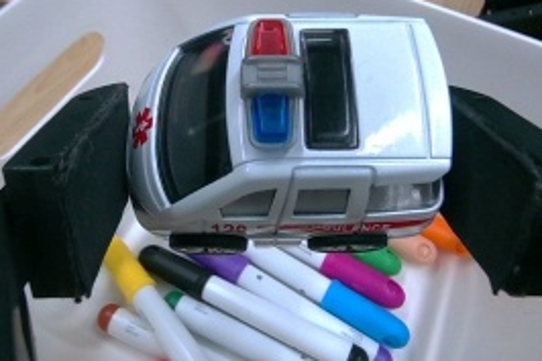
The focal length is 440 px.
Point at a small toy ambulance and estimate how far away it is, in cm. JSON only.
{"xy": [290, 135], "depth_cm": 8.2}
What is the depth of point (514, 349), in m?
0.201
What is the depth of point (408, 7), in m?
0.181
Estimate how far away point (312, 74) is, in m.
0.089
